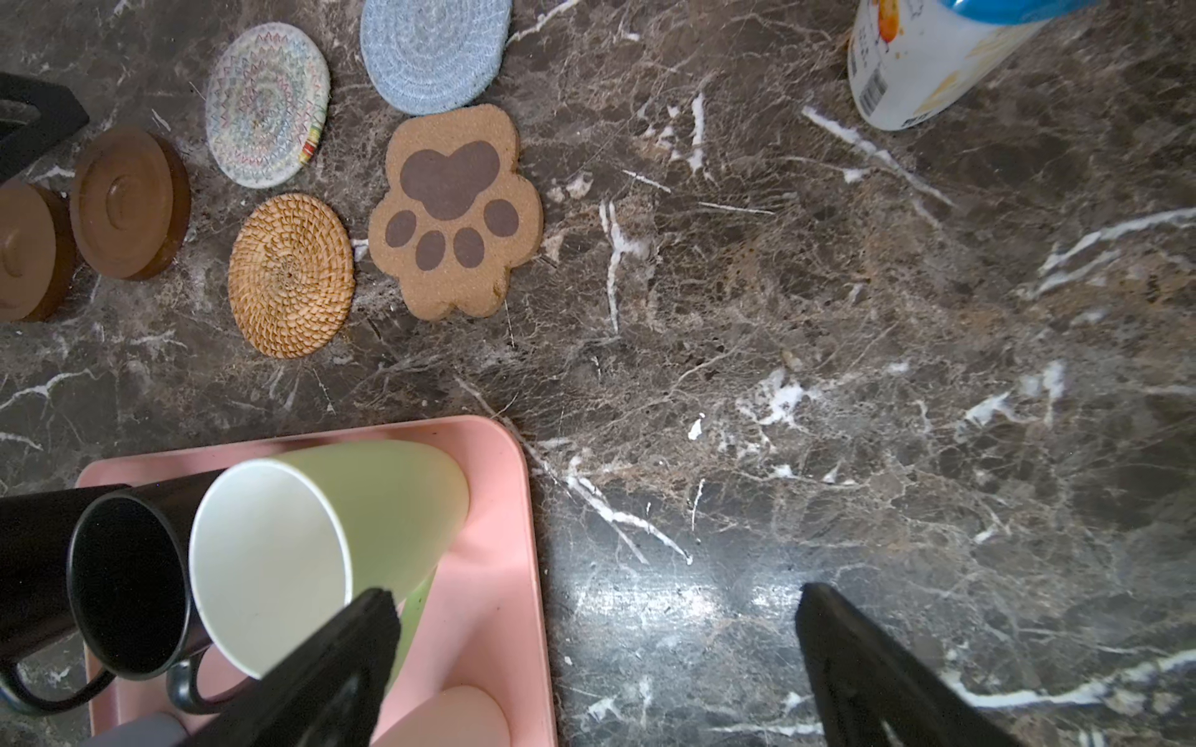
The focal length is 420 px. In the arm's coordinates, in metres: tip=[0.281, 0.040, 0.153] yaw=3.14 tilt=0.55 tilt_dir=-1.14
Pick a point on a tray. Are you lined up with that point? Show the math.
Tray: pixel (479, 644)
Going straight down, the gripper lands at: (657, 472)
Offset right in the image: about -0.109 m
Offset up in the image: about -0.101 m
Image right, in the arm's axes = (cos(yaw), sin(yaw)) = (cos(3.14), sin(3.14)) = (-1.000, 0.002)
Image up, in the arm's axes = (-sin(yaw), cos(yaw)) = (-0.002, -1.000)
Move = offset right * image right + offset up * image up = -0.109 * (-1.000, 0.002) + (-0.101) * (-0.002, -1.000) = (0.109, 0.101) m
New position = tip + move = (0.281, 0.040) + (0.109, 0.101) = (0.390, 0.141) m
Length of the move = sqrt(0.109^2 + 0.101^2) = 0.149 m
Lined up (within 0.02 m)? 0.149 >= 0.02, so no
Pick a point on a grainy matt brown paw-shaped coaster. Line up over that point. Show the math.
Grainy matt brown paw-shaped coaster: pixel (458, 216)
Going straight down, the gripper lands at: (657, 472)
Offset right in the image: about -0.119 m
Offset up in the image: about 0.144 m
Image right, in the arm's axes = (cos(yaw), sin(yaw)) = (cos(3.14), sin(3.14)) = (-1.000, 0.002)
Image up, in the arm's axes = (-sin(yaw), cos(yaw)) = (-0.002, -1.000)
Move = offset right * image right + offset up * image up = -0.119 * (-1.000, 0.002) + 0.144 * (-0.002, -1.000) = (0.119, -0.144) m
New position = tip + move = (0.281, 0.040) + (0.119, -0.144) = (0.400, -0.104) m
Length of the move = sqrt(0.119^2 + (-0.144)^2) = 0.187 m
Lined up before the move (within 0.02 m)? 0.187 >= 0.02, so no
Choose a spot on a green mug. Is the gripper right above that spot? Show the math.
Green mug: pixel (334, 520)
Going straight down, the gripper lands at: (657, 472)
Offset right in the image: about -0.110 m
Offset up in the image: about 0.001 m
Image right, in the arm's axes = (cos(yaw), sin(yaw)) = (cos(3.14), sin(3.14)) = (-1.000, 0.002)
Image up, in the arm's axes = (-sin(yaw), cos(yaw)) = (-0.002, -1.000)
Move = offset right * image right + offset up * image up = -0.110 * (-1.000, 0.002) + 0.001 * (-0.002, -1.000) = (0.110, -0.001) m
New position = tip + move = (0.281, 0.040) + (0.110, -0.001) = (0.391, 0.039) m
Length of the move = sqrt(0.110^2 + (-0.001)^2) = 0.110 m
Lined up (within 0.02 m)? 0.110 >= 0.02, so no
